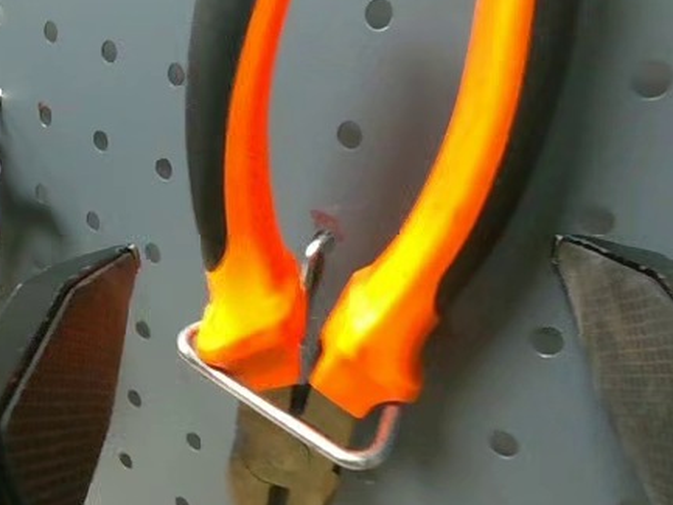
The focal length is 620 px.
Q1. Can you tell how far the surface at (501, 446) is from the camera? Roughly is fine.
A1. Roughly 5 in from the viewpoint.

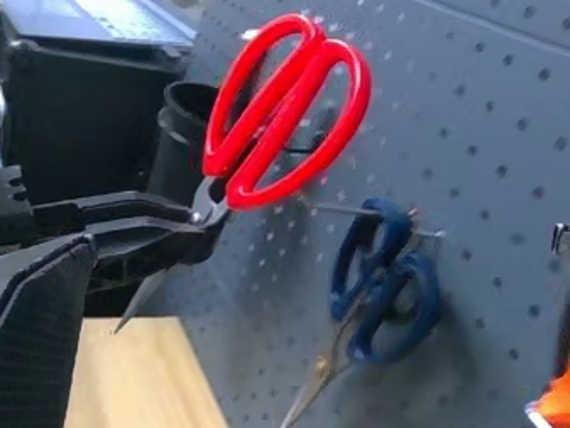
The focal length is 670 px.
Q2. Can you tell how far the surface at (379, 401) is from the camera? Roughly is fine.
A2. Roughly 15 in from the viewpoint.

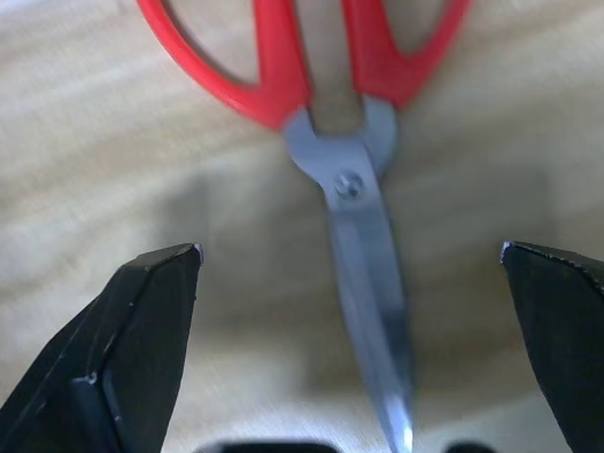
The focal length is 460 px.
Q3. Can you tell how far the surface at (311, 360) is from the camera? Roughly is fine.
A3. Roughly 4 in from the viewpoint.

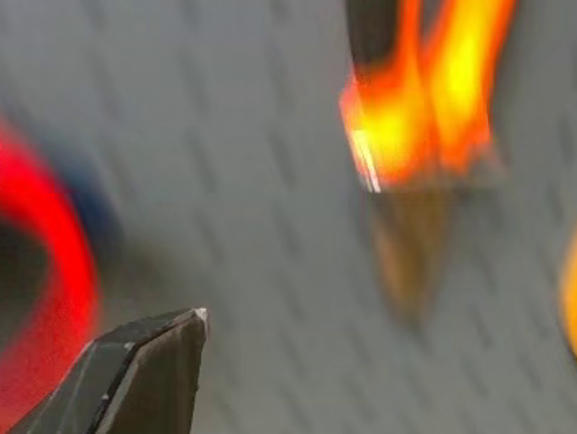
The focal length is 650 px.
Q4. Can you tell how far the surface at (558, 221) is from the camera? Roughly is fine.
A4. Roughly 8 in from the viewpoint.

